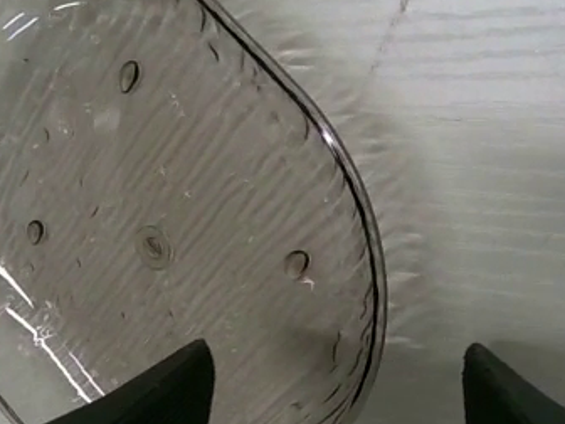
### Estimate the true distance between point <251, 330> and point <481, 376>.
7.6 cm

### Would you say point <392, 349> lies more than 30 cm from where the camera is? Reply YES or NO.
NO

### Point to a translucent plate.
<132, 192>

